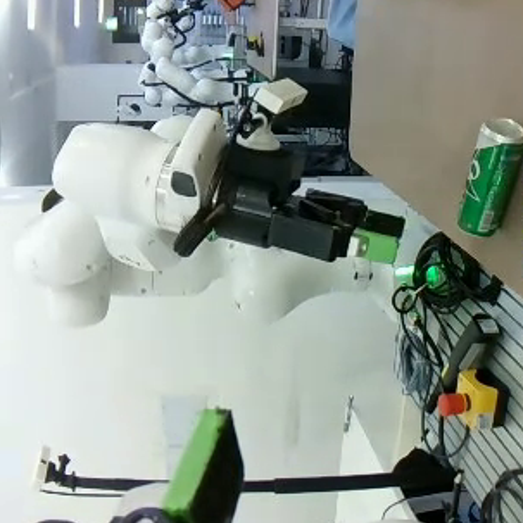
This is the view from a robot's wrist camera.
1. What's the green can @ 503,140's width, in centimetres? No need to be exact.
5cm.
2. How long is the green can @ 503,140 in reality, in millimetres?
141mm.
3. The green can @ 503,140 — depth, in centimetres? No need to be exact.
66cm.
